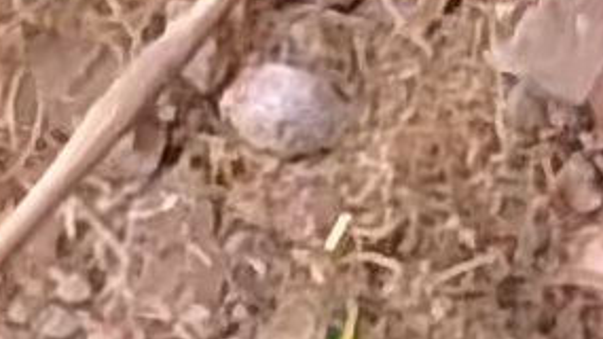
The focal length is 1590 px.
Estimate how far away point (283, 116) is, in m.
0.78
